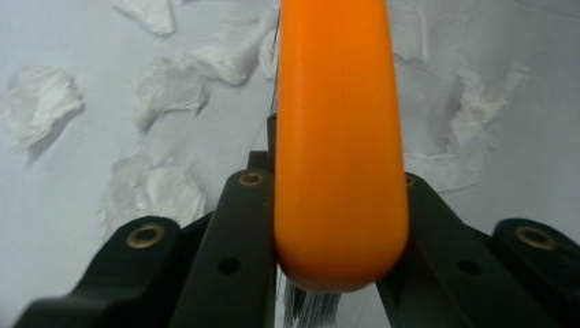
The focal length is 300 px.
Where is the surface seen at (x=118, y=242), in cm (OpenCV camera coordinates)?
(-3.7, 1.7, 6.3)

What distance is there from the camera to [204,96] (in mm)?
190

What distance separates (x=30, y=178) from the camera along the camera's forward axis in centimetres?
18.7

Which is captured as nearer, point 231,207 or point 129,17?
point 231,207

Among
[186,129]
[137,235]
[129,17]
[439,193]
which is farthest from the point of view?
[129,17]

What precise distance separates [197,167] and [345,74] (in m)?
0.133

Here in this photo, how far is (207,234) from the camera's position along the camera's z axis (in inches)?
2.51

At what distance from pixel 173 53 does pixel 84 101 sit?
0.221 feet

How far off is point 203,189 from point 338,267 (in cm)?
13.1

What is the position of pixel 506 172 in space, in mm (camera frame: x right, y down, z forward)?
(119, 5, 161)

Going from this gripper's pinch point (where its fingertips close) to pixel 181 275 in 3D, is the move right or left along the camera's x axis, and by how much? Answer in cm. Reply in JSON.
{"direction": "left", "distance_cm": 2.9}

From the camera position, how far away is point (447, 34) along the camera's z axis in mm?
185

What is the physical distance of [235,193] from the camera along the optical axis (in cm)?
7.9

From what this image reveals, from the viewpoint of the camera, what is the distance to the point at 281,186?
65 mm

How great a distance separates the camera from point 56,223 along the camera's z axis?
7.04 inches

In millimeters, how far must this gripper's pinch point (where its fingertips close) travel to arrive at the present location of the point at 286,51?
44

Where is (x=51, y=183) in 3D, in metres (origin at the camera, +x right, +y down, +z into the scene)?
(-0.150, 0.012, 0.185)

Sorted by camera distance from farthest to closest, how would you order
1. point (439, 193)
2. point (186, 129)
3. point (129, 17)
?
point (129, 17), point (186, 129), point (439, 193)

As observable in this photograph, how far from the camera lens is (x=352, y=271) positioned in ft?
0.200

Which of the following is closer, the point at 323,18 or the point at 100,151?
the point at 323,18

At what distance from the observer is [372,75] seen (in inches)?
2.66

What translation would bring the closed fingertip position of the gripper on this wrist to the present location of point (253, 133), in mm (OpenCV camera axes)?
(-27, -14, 74)

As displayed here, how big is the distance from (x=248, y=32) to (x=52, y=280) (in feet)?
0.629

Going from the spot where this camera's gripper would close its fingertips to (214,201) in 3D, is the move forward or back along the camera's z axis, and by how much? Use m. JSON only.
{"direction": "forward", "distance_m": 0.066}

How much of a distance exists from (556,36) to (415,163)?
0.120m

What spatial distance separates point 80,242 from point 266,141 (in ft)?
0.412

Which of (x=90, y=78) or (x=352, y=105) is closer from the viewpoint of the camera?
(x=352, y=105)
